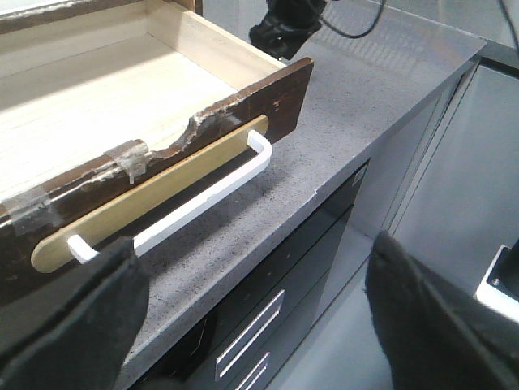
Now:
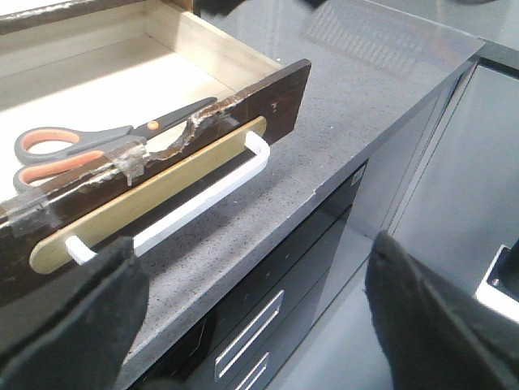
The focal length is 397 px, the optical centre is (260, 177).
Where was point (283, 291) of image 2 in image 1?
[284, 291]
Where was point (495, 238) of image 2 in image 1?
[495, 238]
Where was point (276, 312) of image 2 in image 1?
[277, 312]
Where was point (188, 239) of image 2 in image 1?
[189, 238]
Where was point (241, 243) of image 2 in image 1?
[242, 243]
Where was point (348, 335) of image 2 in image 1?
[348, 336]
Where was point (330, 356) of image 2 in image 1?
[330, 356]
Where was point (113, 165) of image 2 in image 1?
[115, 163]
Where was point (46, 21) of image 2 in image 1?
[48, 20]
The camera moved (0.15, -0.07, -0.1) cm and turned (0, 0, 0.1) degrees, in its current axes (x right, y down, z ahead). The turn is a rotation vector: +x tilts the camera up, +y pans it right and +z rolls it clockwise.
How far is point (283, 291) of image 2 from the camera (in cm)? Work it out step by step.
Same point in image 1: (284, 291)
Lens distortion: small
With the camera's turn undone = (284, 291) rotated by (0, 0, -0.1) degrees = (284, 291)
Disparity in x = 284 - 283 = 1 px, too small to triangulate
Estimated depth: about 64.7 cm
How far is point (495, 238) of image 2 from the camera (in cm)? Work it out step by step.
Same point in image 1: (495, 238)
Lens distortion: small
With the camera's turn undone = (495, 238) rotated by (0, 0, -0.1) degrees = (495, 238)
Disparity in x = 495 - 495 = 0 px, too small to triangulate
Estimated depth: about 111.2 cm
